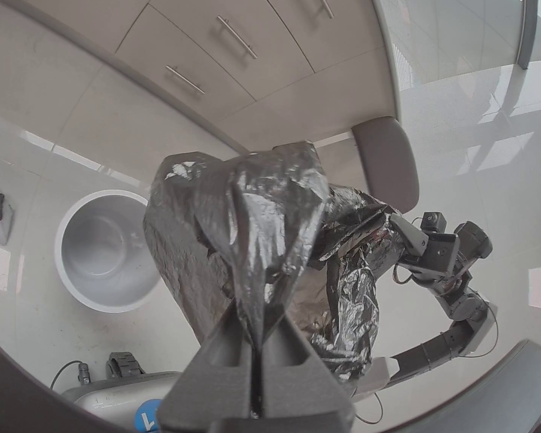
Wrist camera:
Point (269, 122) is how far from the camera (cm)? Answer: 71.5
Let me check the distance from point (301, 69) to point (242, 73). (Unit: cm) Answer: 18.2
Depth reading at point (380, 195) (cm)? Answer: 71.0
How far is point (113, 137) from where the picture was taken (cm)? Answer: 47.1
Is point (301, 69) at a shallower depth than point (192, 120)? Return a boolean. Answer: true
